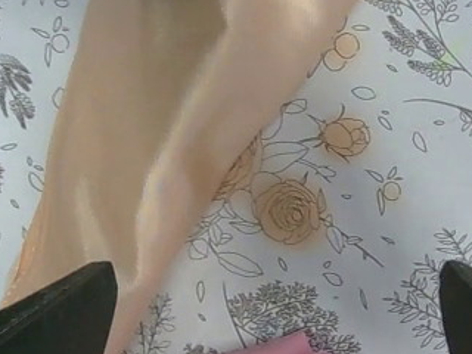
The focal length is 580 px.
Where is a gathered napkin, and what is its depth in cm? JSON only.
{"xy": [189, 61], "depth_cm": 21.5}
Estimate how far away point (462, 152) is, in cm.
24.0
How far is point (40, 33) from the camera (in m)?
0.26
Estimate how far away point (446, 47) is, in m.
0.24
